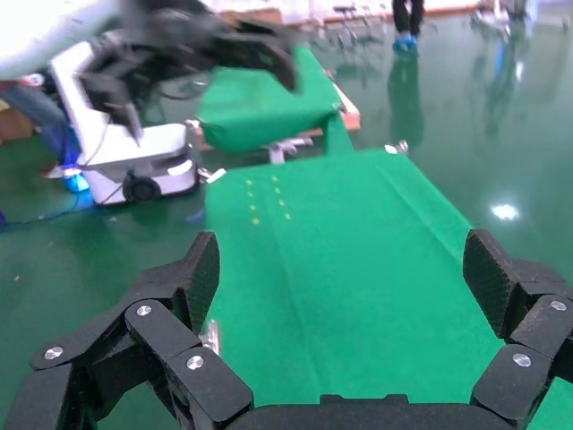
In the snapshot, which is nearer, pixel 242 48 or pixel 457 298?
pixel 242 48

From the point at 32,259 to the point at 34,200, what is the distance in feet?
1.691

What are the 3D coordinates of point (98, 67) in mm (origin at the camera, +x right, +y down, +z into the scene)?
(-124, -98, 271)

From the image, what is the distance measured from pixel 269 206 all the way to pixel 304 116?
56.2cm

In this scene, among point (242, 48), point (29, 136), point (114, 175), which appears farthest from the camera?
point (29, 136)

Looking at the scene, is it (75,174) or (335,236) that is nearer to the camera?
(335,236)

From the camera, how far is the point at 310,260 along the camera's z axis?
76.0 centimetres

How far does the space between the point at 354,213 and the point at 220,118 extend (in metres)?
0.706

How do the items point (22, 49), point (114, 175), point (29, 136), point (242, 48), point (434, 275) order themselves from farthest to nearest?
point (29, 136) → point (114, 175) → point (434, 275) → point (22, 49) → point (242, 48)

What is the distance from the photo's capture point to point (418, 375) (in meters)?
0.538

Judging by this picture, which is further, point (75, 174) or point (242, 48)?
point (75, 174)

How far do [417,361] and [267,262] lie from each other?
1.104 feet

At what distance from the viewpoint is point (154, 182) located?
1.863 m

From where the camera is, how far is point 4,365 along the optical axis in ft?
4.140

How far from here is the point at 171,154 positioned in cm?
181.5

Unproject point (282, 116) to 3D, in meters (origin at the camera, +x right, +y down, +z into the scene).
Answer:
(-0.012, -0.343, 1.364)

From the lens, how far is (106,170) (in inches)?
70.64

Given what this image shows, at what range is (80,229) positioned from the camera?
1.790 m

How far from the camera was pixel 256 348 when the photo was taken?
616mm

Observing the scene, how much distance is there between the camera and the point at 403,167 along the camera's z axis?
3.241 feet

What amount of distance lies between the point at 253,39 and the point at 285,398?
46.6cm

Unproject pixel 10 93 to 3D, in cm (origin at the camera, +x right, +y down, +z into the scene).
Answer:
(-118.0, -52.1, 176.7)

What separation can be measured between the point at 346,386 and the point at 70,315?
1.187m
